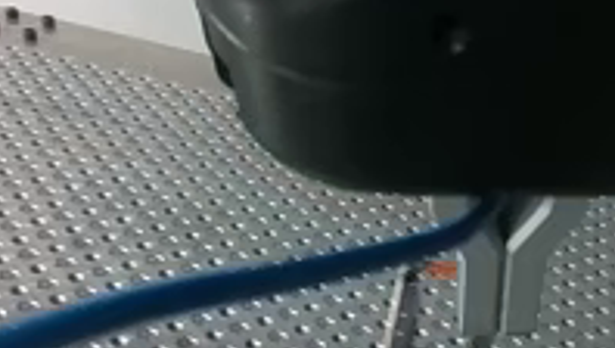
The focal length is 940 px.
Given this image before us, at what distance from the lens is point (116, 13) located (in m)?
1.287

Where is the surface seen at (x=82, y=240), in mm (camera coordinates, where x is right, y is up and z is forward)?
(-123, -38, 540)

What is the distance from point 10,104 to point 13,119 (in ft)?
0.068

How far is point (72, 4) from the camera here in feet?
4.244

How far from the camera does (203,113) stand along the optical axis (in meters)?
0.690

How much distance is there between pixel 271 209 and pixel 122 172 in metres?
0.096

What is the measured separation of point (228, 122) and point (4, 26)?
0.687 feet

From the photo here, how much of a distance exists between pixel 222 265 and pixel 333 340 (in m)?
0.082

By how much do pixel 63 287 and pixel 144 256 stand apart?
0.160 ft

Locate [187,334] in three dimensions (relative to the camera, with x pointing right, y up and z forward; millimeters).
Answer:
(-59, -80, 476)

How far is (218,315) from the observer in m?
0.491

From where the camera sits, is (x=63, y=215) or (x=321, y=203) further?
(x=321, y=203)

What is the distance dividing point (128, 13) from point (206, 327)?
2.848ft

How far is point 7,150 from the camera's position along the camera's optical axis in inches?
24.28

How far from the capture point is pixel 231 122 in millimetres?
682

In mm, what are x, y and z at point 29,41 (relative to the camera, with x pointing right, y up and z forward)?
(-206, 97, 758)

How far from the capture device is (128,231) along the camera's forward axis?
0.553 meters

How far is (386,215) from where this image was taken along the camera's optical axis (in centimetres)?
59.6

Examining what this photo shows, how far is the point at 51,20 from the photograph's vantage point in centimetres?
78.8
